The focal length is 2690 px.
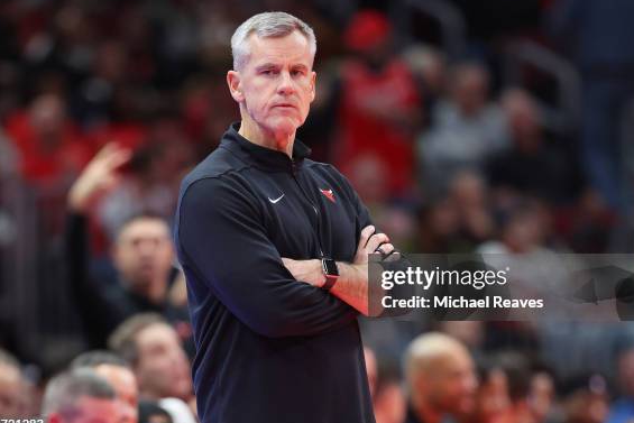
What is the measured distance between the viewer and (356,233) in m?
9.13

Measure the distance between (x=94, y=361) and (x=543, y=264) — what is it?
375cm

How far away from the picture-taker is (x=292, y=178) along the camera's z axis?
8.81 m

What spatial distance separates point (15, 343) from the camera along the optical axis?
21.0m

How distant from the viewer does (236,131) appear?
29.1 ft

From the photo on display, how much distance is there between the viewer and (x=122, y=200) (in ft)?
74.9

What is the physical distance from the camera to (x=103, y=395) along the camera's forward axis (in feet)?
34.2

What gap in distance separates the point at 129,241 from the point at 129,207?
21.6ft

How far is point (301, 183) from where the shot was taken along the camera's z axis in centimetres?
884

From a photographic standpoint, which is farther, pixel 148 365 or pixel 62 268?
pixel 62 268

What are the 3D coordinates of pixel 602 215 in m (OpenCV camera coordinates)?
(2.66, 0.04, 25.09)

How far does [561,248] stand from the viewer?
80.4 feet

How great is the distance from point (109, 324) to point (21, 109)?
29.4 ft

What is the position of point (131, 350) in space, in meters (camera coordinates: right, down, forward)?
(-0.96, 0.72, 13.93)

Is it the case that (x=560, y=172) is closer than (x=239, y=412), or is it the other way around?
(x=239, y=412)

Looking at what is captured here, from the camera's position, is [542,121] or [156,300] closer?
[156,300]

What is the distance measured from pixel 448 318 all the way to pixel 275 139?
84cm

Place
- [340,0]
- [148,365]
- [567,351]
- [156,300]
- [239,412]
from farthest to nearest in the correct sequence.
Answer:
[340,0], [567,351], [156,300], [148,365], [239,412]

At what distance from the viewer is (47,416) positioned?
34.1ft

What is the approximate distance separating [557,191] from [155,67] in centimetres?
432

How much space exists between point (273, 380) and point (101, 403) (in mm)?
2275

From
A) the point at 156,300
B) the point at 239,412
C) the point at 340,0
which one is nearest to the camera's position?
the point at 239,412

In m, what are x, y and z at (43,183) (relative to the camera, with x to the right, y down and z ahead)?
(-2.22, -0.23, 21.76)
